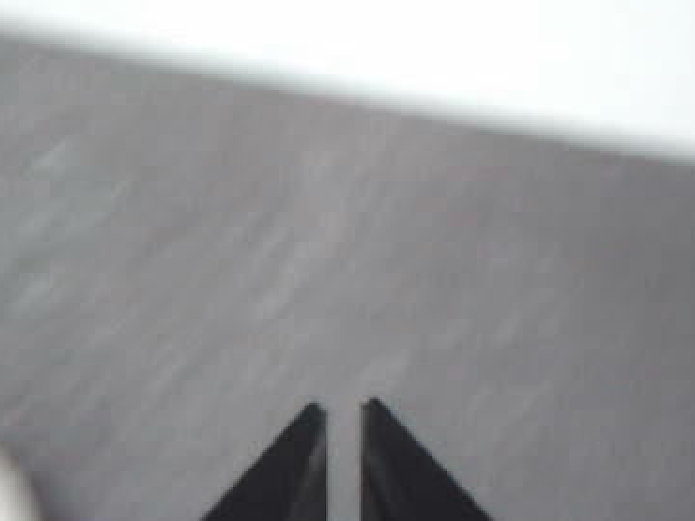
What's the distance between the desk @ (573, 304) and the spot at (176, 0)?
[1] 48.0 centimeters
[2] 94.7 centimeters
1
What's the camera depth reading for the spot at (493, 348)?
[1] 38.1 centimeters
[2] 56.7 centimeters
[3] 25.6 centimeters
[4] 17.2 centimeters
2
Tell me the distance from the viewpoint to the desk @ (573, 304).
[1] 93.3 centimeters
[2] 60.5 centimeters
2
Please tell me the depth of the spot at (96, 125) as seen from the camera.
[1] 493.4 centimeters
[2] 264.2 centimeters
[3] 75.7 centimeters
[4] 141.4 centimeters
3
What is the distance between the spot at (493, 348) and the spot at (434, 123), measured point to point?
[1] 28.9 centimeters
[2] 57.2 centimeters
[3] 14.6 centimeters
1
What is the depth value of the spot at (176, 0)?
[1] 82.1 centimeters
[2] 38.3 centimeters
1
